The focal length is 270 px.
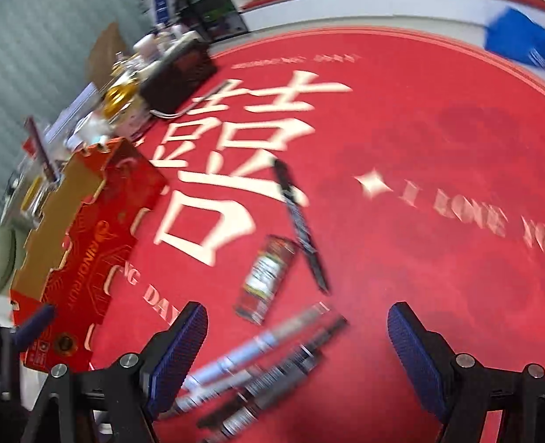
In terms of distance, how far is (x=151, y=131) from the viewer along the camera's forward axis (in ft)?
1.517

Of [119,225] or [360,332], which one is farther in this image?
[119,225]

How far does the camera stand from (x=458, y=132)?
0.637ft

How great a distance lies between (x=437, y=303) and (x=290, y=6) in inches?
75.52

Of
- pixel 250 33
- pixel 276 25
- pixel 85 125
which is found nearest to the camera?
pixel 85 125

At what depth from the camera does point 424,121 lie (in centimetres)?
21.6

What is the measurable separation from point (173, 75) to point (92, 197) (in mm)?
275

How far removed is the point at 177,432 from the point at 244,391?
0.276ft

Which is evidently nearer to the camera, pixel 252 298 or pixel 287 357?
pixel 287 357

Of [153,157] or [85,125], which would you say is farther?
[85,125]

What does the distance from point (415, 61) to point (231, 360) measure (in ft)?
1.263

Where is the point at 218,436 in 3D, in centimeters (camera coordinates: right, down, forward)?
(-4.4, 15.4, 14.8)

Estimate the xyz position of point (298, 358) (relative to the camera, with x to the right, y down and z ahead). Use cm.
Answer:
(1.6, 8.9, 15.9)

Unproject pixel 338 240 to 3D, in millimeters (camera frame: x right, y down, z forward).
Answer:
(48, 14, 195)

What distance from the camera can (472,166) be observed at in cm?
17.4

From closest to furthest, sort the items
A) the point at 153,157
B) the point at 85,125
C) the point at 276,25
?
the point at 153,157, the point at 85,125, the point at 276,25

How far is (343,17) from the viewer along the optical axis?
1.284 metres

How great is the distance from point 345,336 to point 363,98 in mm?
241

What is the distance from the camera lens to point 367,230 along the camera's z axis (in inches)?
7.43

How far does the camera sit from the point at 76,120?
1.707ft

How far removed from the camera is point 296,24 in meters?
1.494

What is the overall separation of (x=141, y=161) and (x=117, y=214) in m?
0.067

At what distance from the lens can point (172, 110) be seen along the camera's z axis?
44.7 centimetres
